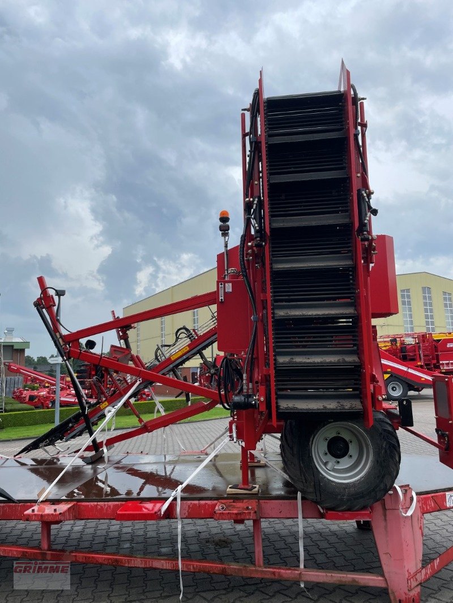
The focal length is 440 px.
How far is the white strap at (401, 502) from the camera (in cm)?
324.6
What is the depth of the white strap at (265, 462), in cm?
378.9
